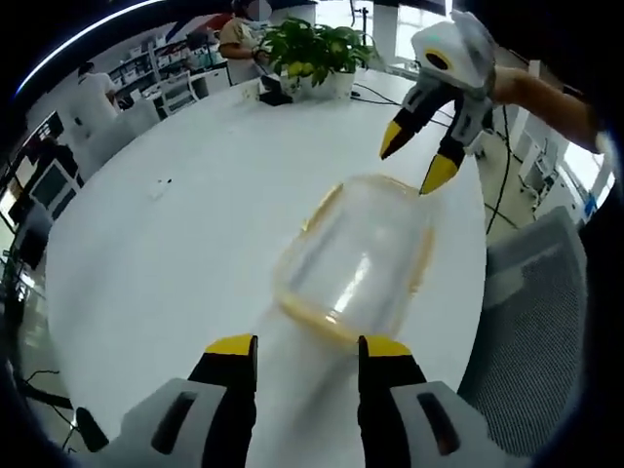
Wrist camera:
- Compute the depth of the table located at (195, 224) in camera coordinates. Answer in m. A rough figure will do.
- 0.27 m
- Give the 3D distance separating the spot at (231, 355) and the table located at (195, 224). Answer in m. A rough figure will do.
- 0.25 m
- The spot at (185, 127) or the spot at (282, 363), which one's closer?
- the spot at (282, 363)
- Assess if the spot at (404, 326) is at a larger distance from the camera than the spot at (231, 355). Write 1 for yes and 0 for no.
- 1
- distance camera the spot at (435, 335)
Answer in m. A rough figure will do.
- 0.18 m
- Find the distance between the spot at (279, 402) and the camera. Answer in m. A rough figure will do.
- 0.15 m
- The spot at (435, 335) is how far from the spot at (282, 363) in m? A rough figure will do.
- 0.17 m
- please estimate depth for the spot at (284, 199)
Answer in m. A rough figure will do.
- 0.30 m
